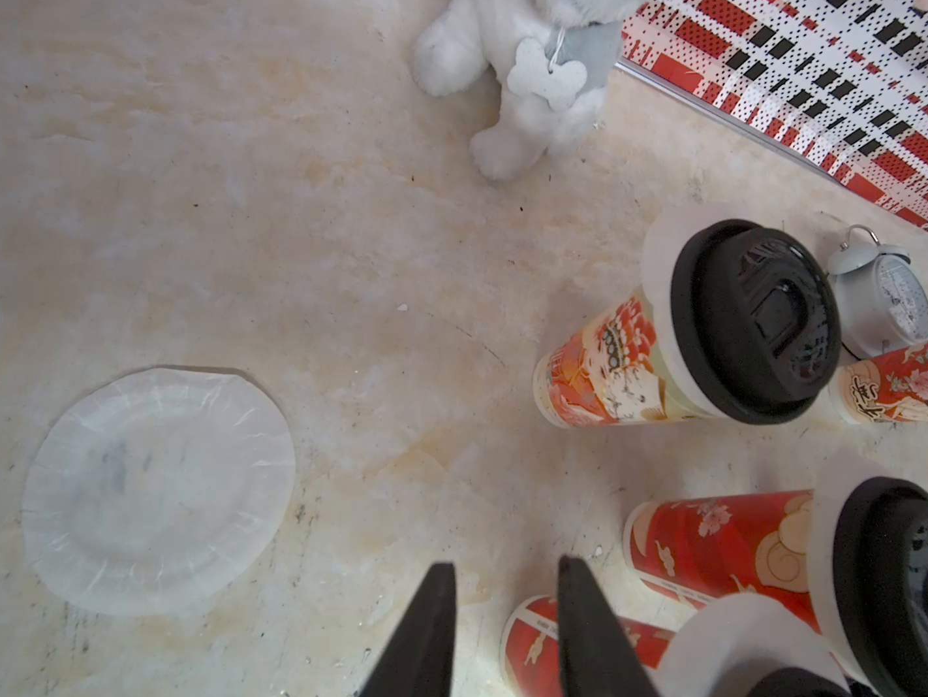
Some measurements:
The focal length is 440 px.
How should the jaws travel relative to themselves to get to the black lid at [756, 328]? 4in right, 0in up and 4in forward to get there.
